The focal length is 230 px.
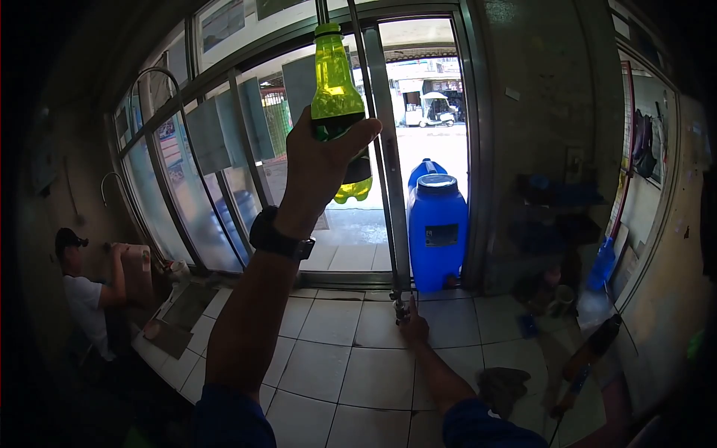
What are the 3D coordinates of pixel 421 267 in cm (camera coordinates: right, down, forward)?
(17.1, 14.8, 73.9)

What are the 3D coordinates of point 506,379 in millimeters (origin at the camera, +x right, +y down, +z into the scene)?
(371, 425, 429)

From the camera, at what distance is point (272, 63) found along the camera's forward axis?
55.0cm

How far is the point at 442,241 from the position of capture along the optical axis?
66.3 centimetres

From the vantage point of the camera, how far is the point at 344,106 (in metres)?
0.20

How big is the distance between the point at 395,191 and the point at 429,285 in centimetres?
34.7

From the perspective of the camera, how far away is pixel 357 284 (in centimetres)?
89.5

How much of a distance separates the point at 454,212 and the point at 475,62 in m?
0.43

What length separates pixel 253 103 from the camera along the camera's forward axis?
61.3 centimetres

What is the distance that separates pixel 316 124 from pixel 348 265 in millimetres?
870

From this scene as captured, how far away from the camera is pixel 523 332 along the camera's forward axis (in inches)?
20.78

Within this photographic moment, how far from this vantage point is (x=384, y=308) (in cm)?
78.7

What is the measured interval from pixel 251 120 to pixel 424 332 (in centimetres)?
85.5

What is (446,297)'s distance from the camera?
0.78m

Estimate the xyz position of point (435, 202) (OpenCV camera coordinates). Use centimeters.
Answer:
(18.5, -5.7, 62.9)

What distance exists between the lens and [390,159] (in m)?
0.64
